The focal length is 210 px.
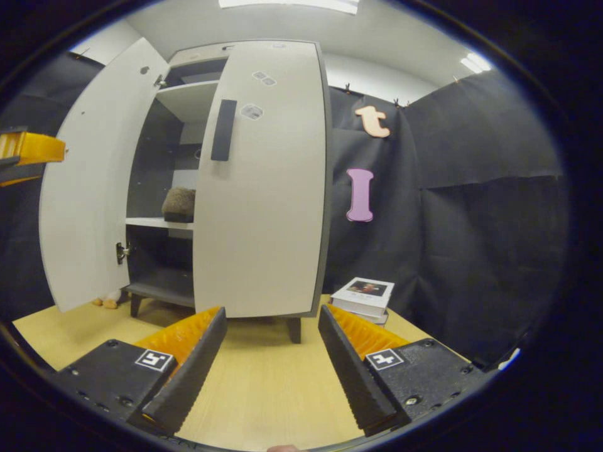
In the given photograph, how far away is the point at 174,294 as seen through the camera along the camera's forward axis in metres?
0.39

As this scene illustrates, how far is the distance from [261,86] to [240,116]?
0.12 metres

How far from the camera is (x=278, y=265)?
1.344 ft

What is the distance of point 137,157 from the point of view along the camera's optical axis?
0.38 meters

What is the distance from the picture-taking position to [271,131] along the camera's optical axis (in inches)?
15.16

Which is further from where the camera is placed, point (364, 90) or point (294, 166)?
point (364, 90)

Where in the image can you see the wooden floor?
[267,389]

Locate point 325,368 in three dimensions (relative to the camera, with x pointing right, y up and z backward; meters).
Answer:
(0.071, -0.360, -0.343)

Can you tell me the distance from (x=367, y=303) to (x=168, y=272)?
0.64m

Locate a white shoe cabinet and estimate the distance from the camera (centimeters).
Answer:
(179,94), 40.0 centimeters

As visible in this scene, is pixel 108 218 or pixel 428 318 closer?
pixel 108 218

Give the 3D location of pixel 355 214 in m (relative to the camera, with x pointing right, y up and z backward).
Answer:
(0.272, 0.066, -0.987)

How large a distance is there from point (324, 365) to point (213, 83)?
34.34 inches

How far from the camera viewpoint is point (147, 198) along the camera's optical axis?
46.9cm

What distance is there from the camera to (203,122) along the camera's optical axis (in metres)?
0.62

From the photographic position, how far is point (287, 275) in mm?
415

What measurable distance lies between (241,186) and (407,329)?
720 mm

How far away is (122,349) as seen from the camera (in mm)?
47

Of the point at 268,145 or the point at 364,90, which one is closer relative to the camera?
the point at 268,145
